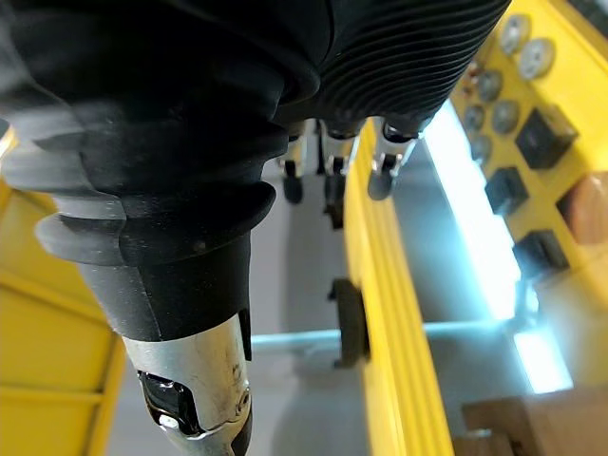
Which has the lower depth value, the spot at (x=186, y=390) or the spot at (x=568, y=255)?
the spot at (x=186, y=390)
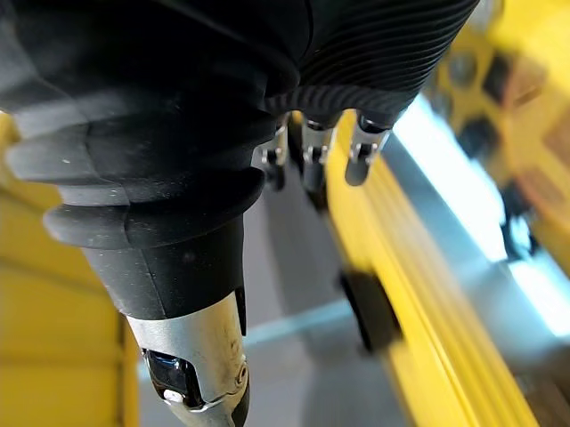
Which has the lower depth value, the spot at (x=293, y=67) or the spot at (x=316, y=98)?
the spot at (x=293, y=67)
